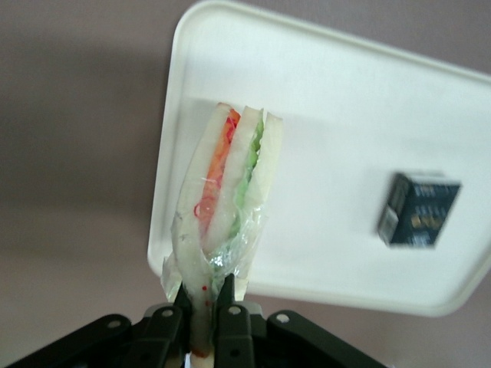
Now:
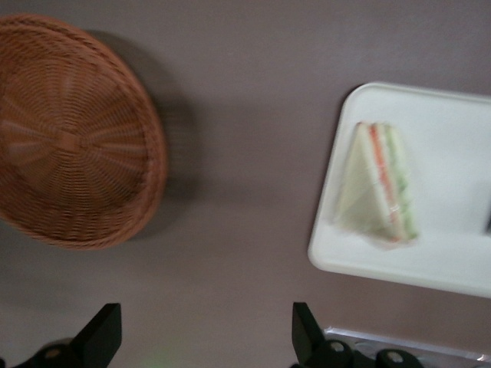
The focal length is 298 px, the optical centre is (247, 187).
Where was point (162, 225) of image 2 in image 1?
out of view
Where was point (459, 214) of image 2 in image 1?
[343, 212]
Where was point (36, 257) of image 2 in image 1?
out of view
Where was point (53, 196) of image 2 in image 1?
out of view
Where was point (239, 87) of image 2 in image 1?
out of view
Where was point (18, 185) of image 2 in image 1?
out of view
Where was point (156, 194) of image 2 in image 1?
out of view
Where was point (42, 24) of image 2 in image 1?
out of view
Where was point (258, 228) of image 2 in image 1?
[70, 225]
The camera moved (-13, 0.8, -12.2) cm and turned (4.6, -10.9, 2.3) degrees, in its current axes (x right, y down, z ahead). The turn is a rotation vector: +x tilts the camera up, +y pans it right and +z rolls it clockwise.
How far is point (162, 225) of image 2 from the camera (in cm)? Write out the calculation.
In image 1: out of view, so can't triangulate
Estimated depth ~ 44.8 cm
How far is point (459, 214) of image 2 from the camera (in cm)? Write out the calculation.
In image 1: (343, 212)
Lens distortion: small
With the camera's turn undone = (343, 212) rotated by (-4.6, 10.9, -2.3) degrees = (413, 234)
Shift in x = 413 - 459 = -46 px
Pixels from centre = 413 - 247 = 166 px
Depth = (focal length * move right - pixels from centre * move ahead) / shift = (298 * (-13) - 166 * (-12.2)) / (-46) = (-3874 - (-2025.2)) / (-46) = -1848.8 / (-46) = 40.2 cm
